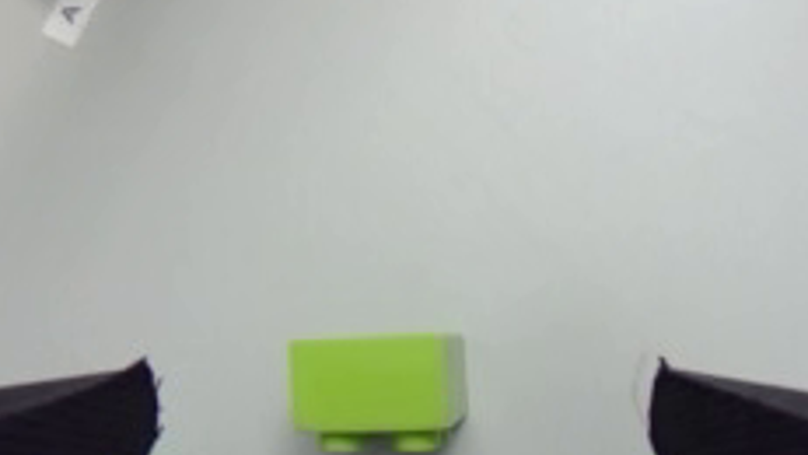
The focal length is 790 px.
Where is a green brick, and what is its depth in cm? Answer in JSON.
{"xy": [376, 383], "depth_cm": 15.1}
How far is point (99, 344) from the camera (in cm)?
19.9
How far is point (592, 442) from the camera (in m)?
0.170
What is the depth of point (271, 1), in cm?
20.7
